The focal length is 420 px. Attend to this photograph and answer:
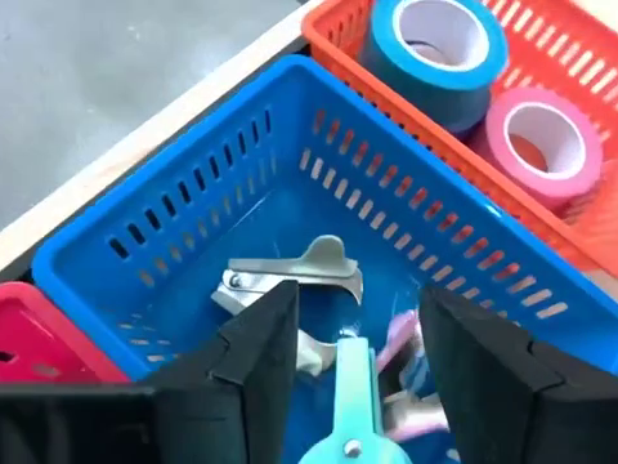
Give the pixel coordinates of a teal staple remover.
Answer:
(353, 386)

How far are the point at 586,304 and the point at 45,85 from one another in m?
1.31

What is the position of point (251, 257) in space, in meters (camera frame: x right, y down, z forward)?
(-0.025, 0.011, 0.182)

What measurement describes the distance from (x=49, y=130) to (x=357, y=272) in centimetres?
115.0

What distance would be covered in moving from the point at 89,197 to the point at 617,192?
0.24 m

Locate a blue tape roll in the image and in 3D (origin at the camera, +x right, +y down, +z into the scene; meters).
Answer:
(438, 38), at (0.059, -0.089, 0.188)

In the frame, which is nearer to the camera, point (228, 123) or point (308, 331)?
point (228, 123)

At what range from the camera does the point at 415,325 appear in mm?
163

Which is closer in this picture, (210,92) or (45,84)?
(210,92)

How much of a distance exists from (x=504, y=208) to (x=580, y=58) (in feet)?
0.36

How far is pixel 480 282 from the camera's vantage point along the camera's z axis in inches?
6.66

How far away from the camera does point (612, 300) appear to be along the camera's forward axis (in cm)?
13.9

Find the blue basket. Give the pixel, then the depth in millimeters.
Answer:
(168, 221), 149 millimeters

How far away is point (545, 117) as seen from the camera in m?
0.21

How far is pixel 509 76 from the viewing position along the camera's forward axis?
0.23 metres

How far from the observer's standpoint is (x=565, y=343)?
0.485 ft

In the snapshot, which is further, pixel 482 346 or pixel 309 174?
pixel 309 174

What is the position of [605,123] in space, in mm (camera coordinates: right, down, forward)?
(156, -57, 211)

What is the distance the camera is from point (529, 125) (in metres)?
0.21

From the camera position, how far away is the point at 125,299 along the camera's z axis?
0.15 metres
